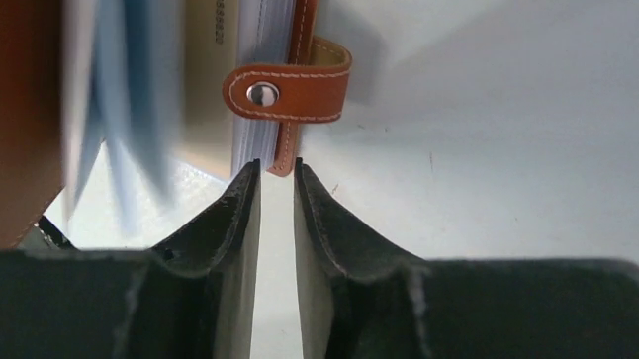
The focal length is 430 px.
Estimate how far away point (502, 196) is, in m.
0.144
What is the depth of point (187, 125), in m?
0.151
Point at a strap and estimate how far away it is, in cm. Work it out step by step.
Pixel: (304, 89)
Opposite edges: (231, 73), (348, 83)
Size in the image = √((348 - 231)² + (83 - 73)²) = 117 px
True size ≈ 3.5 cm
Distance = focal length × true size / size in the image = 430 × 3.5 / 117 = 12.9 cm
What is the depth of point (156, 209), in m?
0.228
